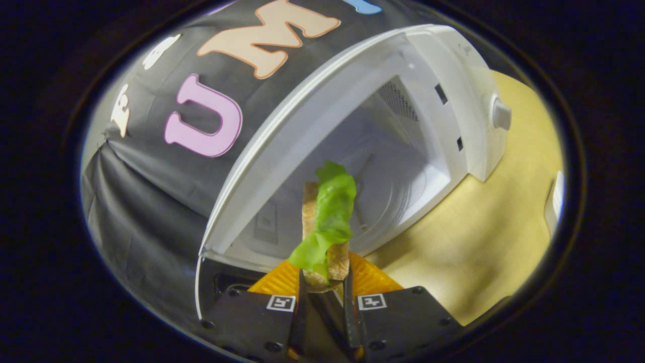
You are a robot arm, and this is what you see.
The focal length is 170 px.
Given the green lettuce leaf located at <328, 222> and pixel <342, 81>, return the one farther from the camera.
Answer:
green lettuce leaf located at <328, 222>
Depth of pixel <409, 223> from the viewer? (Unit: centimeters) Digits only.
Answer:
21.7
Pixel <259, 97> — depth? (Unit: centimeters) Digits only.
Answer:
38.8
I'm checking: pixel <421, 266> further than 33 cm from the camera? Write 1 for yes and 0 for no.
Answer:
0
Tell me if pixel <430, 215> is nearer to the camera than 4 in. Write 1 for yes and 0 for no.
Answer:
0
